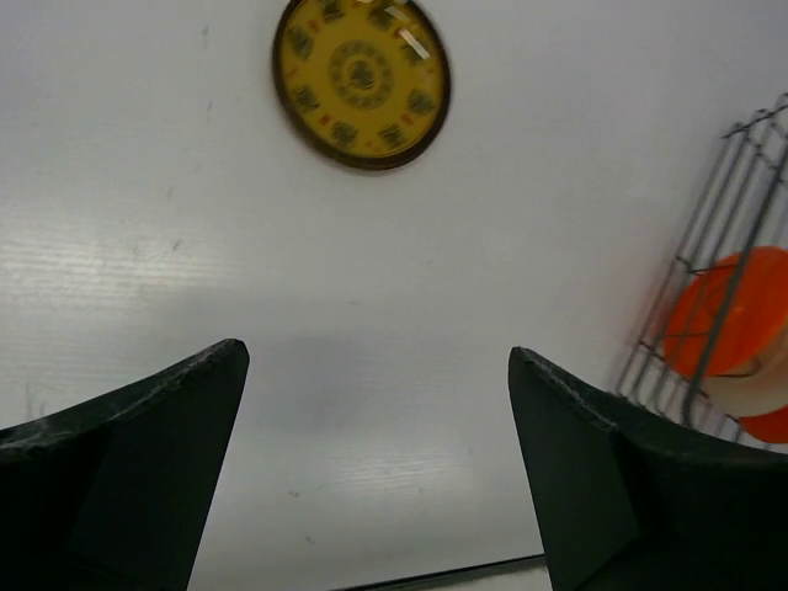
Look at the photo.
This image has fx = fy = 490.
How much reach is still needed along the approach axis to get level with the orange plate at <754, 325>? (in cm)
16.7 centimeters
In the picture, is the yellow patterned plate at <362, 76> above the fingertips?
yep
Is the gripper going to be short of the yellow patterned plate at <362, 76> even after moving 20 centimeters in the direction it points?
yep
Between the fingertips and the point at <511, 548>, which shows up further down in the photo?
the point at <511, 548>
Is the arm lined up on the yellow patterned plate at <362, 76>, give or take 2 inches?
nope
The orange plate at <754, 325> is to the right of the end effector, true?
yep
